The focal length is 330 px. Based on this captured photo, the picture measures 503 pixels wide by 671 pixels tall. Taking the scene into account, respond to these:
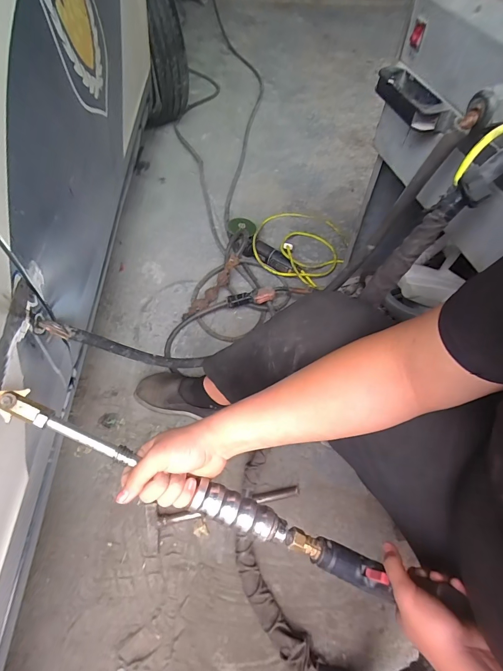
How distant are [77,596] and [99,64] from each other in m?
1.125

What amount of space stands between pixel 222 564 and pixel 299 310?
1.948 feet

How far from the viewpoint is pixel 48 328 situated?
0.498m

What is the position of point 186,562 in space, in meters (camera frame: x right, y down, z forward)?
(-0.141, 0.495, 0.693)

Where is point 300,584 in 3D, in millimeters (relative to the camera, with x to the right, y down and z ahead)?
(105, 532, 676)

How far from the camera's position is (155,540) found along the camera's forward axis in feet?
2.260

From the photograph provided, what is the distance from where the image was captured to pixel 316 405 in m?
0.368

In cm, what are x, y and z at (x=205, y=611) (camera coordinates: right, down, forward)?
(-9.3, 56.2, 64.1)

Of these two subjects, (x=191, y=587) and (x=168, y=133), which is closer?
(x=191, y=587)

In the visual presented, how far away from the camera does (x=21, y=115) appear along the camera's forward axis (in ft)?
1.559

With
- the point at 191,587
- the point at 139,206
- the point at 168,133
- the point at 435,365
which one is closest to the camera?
the point at 435,365

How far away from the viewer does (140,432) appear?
2.817 feet

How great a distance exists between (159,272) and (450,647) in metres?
1.136

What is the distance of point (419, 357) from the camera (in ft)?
1.077

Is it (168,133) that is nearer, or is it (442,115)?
(442,115)

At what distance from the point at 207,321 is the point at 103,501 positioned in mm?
559

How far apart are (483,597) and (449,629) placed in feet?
0.160

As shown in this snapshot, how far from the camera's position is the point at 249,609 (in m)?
0.645

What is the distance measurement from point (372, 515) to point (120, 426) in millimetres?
663

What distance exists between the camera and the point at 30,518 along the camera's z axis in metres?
0.498

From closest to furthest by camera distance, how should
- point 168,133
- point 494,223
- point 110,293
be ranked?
point 494,223, point 110,293, point 168,133

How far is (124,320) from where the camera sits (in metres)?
1.056

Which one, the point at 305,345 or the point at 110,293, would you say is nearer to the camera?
the point at 305,345
